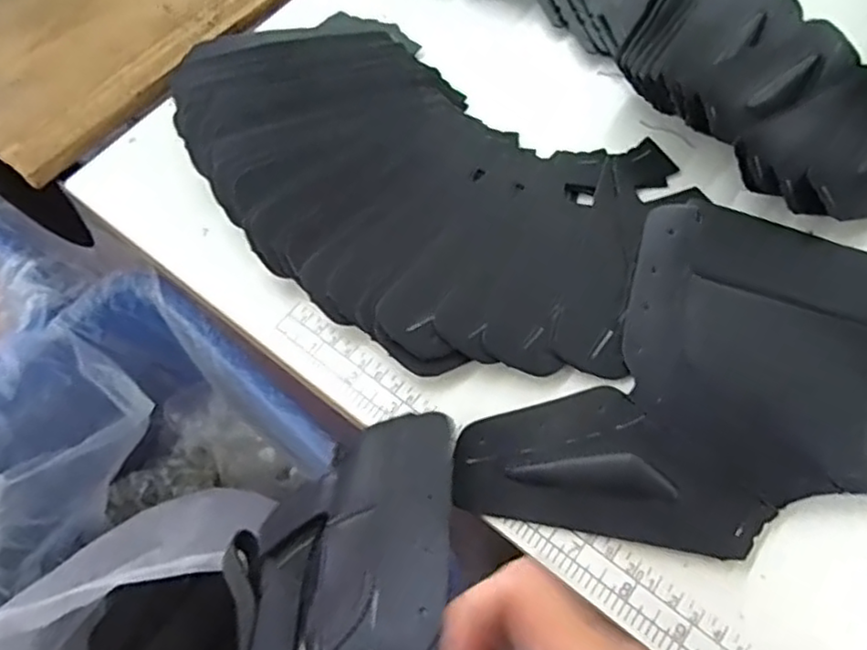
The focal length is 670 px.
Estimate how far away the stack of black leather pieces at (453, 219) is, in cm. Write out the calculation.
Endpoints: (171, 88), (630, 293)
Real size ≈ 27.0 cm
Size in pixels = √((630 − 171)² + (293 − 88)²) = 503 px
Distance from the camera = focal length × real size / size in pixels = 670 × 27.0 / 503 = 36.0 cm
